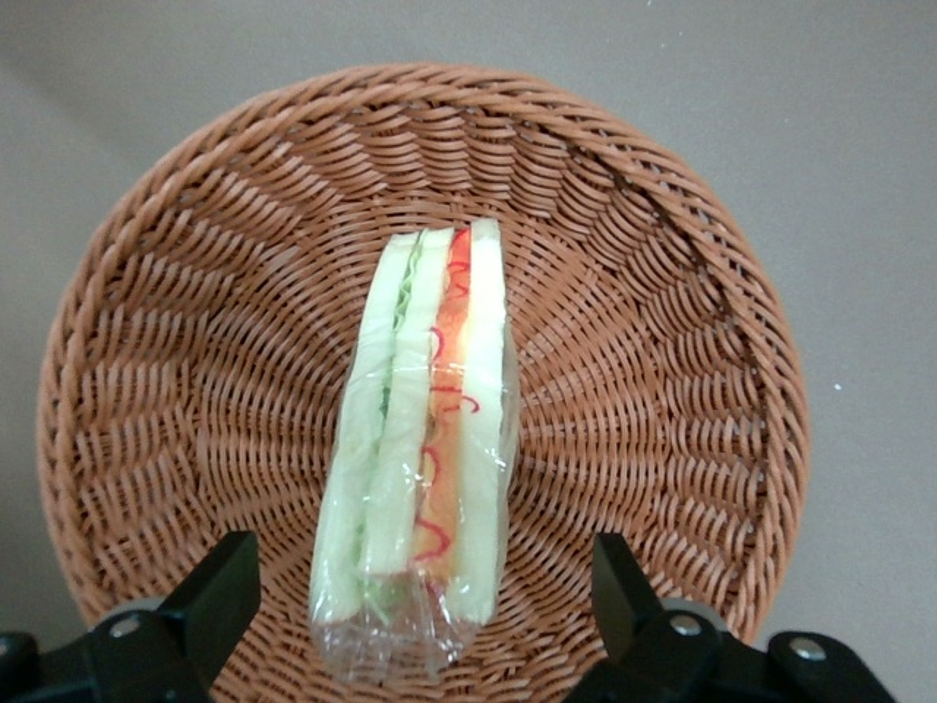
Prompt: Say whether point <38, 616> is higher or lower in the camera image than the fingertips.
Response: lower

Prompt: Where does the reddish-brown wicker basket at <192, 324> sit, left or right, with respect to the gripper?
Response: left

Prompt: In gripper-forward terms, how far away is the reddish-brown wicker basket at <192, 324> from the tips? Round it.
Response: approximately 9 cm

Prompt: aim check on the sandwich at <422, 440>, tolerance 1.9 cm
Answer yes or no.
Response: no

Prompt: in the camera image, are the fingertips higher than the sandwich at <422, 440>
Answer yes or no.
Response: no

